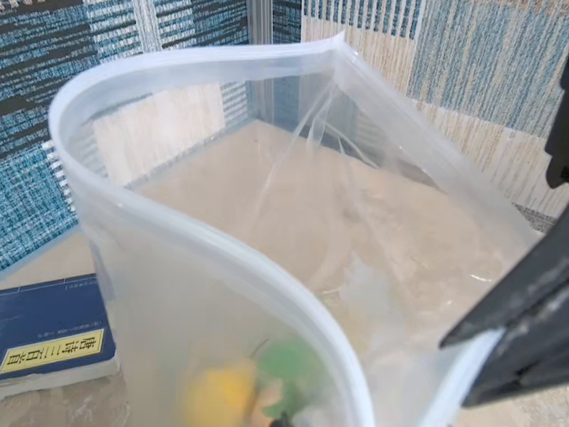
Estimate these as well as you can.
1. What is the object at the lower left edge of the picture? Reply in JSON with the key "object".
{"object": "book"}
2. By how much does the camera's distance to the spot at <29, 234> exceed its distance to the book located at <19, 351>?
approximately 14.5 cm
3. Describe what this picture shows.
A black gripper at the right is at the rim of an open, see-through bag with blurry yellow and green things inside, next to a dark blue book on a beige surface with patterned blue and cream panels behind.
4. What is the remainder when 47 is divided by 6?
The remainder is 5.
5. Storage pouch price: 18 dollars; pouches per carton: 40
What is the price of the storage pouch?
The storage pouch costs 18 dollars.
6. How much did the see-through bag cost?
Can't tell from the photo.
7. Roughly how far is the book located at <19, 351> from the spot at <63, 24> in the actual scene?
approximately 35.7 cm
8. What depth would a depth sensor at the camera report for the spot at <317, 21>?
approximately 66.5 cm
